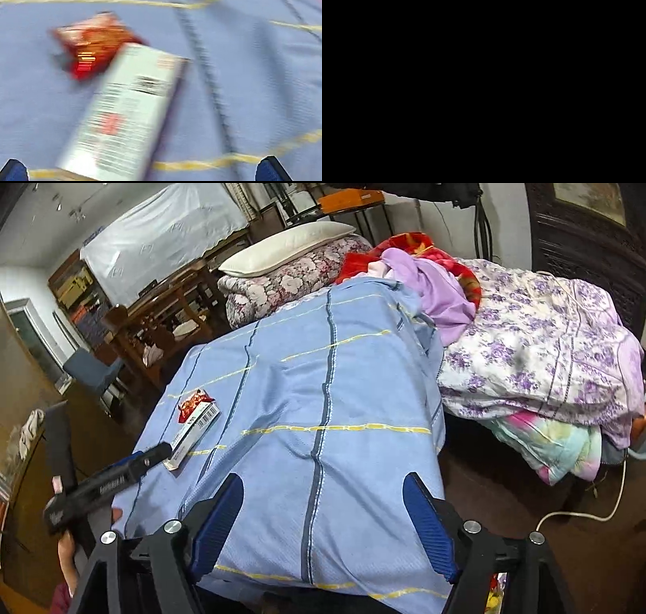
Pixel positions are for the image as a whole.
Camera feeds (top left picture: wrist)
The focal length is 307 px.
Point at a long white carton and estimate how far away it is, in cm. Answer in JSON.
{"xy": [121, 128], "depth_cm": 15.5}
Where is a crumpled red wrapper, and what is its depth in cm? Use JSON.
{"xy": [92, 46], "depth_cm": 19.2}
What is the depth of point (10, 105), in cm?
17.7
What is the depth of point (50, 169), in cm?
15.5
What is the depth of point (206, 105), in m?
0.203
